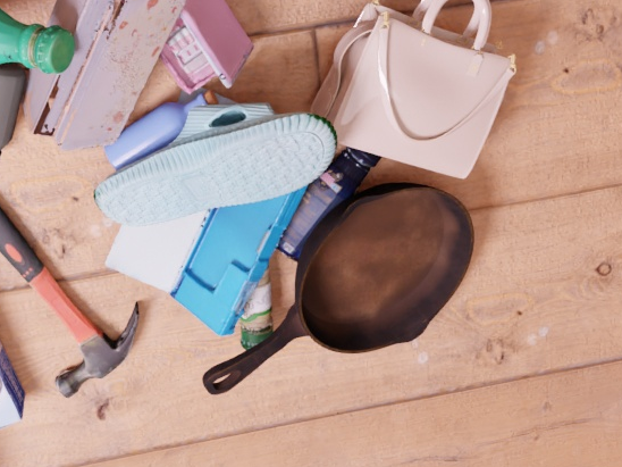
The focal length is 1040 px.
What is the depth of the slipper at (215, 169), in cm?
108.6
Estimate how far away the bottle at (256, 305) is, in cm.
122.1
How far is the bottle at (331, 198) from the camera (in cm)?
118.0
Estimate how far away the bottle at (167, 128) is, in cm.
111.8
